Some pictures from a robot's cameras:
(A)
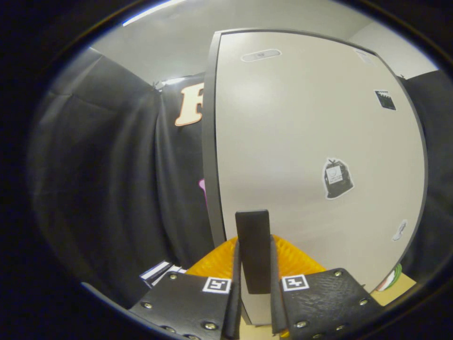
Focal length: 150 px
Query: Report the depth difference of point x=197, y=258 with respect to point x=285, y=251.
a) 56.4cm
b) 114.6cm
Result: a) 56.4cm
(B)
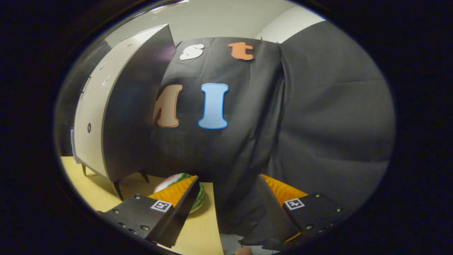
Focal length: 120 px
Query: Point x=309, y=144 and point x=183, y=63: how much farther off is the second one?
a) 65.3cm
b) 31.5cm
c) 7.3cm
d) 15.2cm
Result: d) 15.2cm
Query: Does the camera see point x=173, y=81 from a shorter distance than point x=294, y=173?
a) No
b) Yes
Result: a) No
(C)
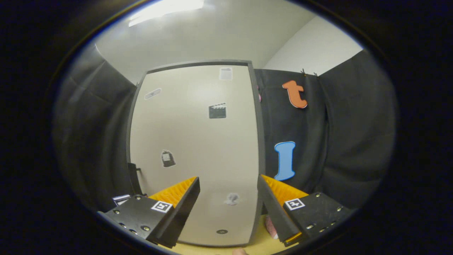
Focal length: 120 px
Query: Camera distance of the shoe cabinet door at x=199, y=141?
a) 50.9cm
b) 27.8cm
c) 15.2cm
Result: b) 27.8cm
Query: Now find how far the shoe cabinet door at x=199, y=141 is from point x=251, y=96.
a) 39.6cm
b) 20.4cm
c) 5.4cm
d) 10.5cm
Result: b) 20.4cm
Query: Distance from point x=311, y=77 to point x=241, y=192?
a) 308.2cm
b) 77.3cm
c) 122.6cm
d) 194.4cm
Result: c) 122.6cm
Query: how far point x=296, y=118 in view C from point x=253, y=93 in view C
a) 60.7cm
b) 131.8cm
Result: a) 60.7cm
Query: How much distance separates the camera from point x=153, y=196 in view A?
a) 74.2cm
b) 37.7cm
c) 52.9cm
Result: a) 74.2cm
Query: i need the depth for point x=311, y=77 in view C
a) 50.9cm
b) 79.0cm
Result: b) 79.0cm
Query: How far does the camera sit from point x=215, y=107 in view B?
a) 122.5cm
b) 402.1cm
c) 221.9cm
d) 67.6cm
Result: d) 67.6cm
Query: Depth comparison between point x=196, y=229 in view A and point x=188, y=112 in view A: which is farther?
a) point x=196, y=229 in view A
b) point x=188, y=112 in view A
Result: b) point x=188, y=112 in view A
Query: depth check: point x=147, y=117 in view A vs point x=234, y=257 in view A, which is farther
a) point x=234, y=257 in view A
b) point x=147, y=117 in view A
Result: b) point x=147, y=117 in view A
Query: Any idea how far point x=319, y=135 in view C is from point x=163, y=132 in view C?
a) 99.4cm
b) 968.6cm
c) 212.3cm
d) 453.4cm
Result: a) 99.4cm
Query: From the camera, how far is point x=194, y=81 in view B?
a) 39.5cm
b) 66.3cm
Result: b) 66.3cm
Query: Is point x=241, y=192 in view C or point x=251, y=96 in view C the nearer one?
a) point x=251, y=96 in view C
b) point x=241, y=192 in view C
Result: b) point x=241, y=192 in view C
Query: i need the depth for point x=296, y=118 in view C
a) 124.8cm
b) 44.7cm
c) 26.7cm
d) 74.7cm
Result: d) 74.7cm
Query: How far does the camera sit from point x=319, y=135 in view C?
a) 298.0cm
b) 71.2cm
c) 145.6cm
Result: b) 71.2cm
